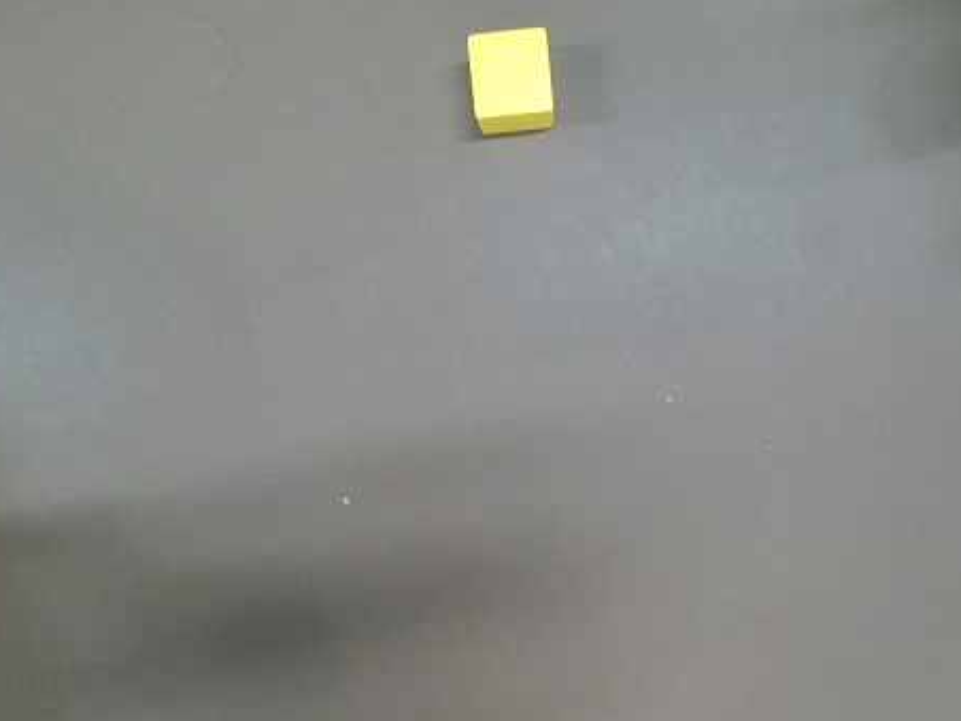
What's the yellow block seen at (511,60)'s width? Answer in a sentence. For the yellow block seen at (511,60), the width is 47 millimetres.
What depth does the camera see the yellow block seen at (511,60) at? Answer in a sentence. Relative to the camera, the yellow block seen at (511,60) sits at a depth of 505 millimetres.
